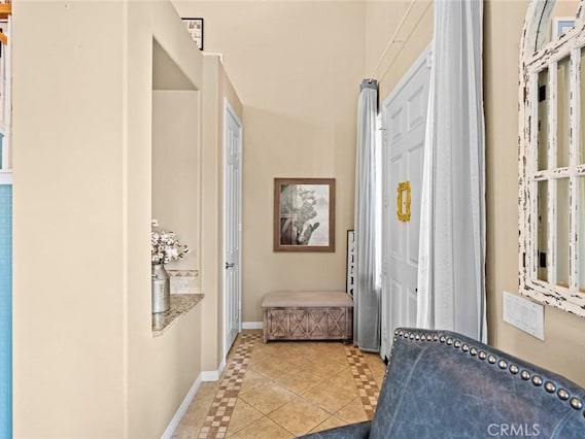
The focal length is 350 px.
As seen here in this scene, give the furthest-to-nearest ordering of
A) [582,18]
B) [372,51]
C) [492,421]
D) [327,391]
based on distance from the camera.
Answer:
[372,51], [327,391], [582,18], [492,421]

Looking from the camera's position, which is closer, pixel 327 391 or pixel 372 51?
pixel 327 391

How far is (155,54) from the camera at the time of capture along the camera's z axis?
2.24 m

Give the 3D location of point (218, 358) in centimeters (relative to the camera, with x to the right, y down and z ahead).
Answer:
(-63, 120, 307)

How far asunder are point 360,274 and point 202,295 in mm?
1628

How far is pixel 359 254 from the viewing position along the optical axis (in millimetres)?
3718

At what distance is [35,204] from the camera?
63.7 inches

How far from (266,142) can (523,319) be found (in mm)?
3584

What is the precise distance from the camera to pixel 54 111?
1617 millimetres

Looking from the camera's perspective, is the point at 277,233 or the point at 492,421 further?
the point at 277,233

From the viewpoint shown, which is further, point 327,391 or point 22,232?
point 327,391

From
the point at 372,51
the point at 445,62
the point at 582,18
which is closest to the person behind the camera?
the point at 582,18

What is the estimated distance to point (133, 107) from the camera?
171 cm

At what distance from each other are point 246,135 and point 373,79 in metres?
1.64

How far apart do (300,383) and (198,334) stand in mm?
939

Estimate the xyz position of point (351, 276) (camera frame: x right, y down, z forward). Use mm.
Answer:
(735, 705, 4310)

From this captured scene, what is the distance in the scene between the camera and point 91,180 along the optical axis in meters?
1.62

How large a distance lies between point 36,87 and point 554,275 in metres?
2.20

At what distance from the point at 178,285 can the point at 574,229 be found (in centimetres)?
273

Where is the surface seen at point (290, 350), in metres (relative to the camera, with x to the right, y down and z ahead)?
(-0.01, 1.36, 3.65)

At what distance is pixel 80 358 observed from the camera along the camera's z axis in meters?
1.62

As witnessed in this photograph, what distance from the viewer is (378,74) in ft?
12.2

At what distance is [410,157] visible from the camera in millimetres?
2676
